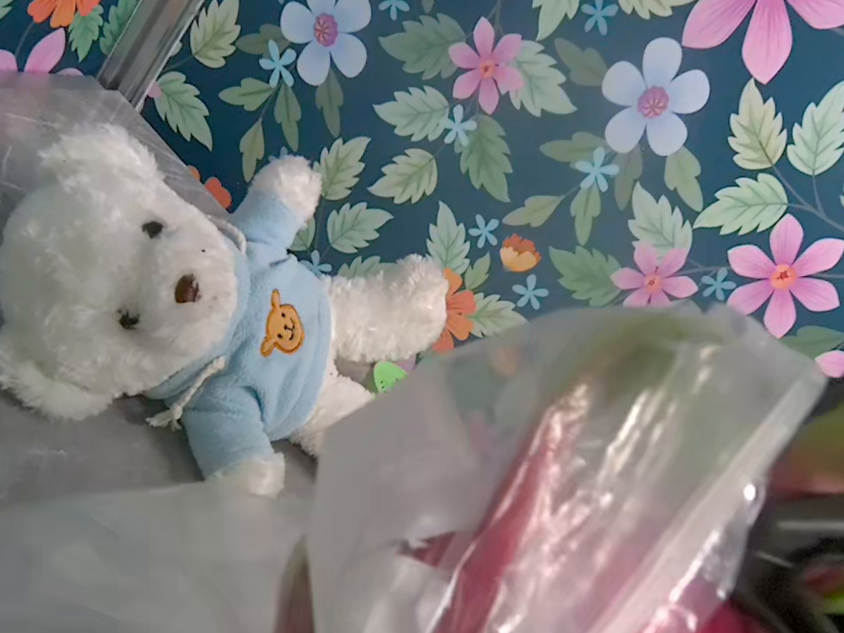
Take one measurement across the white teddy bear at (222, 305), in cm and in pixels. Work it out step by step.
True span ≈ 24.4 cm
Opposite edges: (8, 222), (366, 361)
Apparent span = sqrt((366 - 8)^2 + (361 - 222)^2) = 384 px
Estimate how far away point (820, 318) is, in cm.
59.6
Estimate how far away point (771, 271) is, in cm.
59.0
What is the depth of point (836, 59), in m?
0.520
